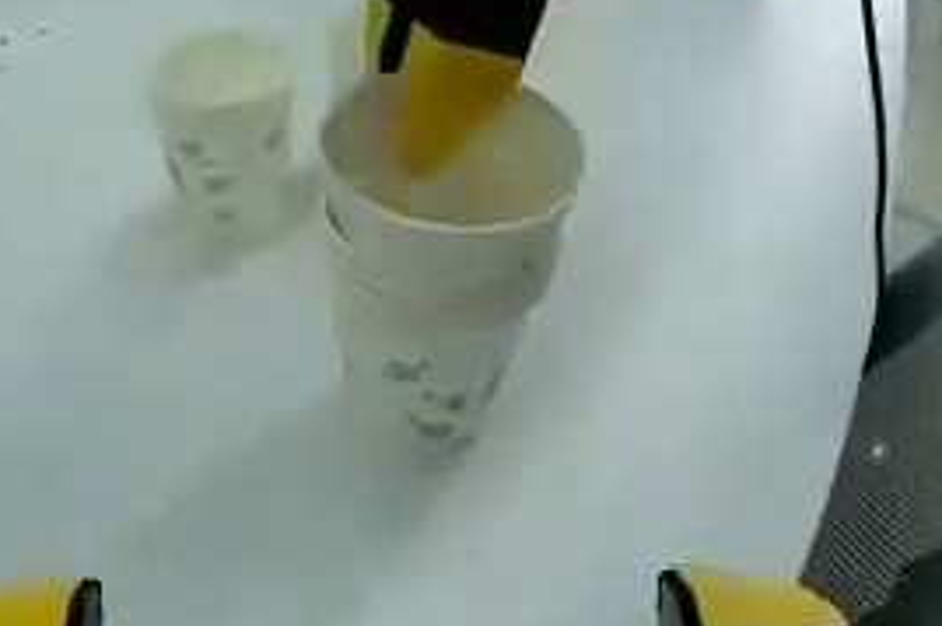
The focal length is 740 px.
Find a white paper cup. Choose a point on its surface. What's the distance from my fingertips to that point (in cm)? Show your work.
Where the fingertips would meet: pixel (360, 533), depth ≈ 12.4 cm
White paper cup: pixel (225, 82), depth ≈ 33.7 cm
Ahead = object depth - fingertip depth = 33.7 - 12.4 = 21.3 cm
Right of the fingertips ≈ -6.7 cm
Down from the fingertips ≈ -12.8 cm
Distance = √(ahead² + right² + down²) = √(21.3² + (-6.7)² + (-12.8)²) = 25.7 cm
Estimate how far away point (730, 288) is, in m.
0.334
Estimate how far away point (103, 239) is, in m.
0.349
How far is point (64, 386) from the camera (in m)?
0.280
